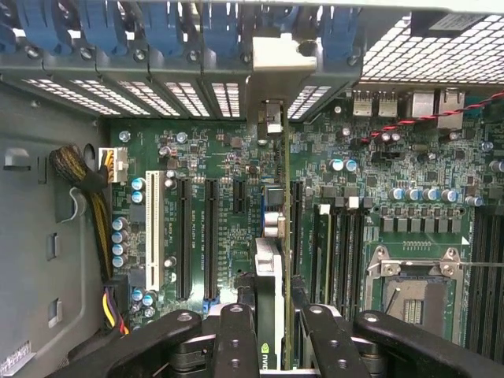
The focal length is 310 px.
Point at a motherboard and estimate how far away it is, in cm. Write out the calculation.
Pixel: (386, 202)
Opposite edges: (113, 205), (474, 224)
Apparent size = √((474 − 113)² + (224 − 205)²) = 361 px
Physical size ≈ 27.6 cm
Depth = focal length × physical size / apparent size = 310 × 27.6 / 361 = 23.7 cm
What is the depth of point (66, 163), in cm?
15.9
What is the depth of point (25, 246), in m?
0.151
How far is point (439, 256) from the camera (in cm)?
23.8
